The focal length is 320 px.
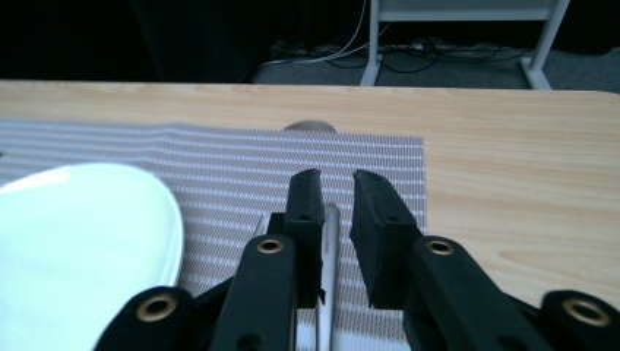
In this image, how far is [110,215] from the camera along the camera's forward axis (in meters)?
0.21

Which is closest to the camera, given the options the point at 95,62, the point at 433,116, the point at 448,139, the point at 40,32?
the point at 448,139

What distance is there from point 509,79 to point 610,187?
147.5 cm

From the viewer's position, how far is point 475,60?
61.48 inches

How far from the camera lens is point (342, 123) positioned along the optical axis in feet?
0.88

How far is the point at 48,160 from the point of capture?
0.28 metres

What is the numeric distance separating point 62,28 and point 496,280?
4.917 ft

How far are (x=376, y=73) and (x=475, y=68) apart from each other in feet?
1.55

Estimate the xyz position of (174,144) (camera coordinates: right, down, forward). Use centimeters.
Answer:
(-11.7, -2.7, 27.5)

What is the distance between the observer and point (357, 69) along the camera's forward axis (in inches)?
64.72

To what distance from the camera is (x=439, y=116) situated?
26.1 centimetres

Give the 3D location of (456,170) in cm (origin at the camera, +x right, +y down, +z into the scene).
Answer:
(10.0, -0.3, 21.4)

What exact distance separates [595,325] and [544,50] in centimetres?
167.4

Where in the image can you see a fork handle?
(332,249)

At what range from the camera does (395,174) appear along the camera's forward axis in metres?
0.22

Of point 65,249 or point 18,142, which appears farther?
point 18,142

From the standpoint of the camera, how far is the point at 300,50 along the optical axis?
189.6 cm

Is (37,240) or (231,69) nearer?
(37,240)
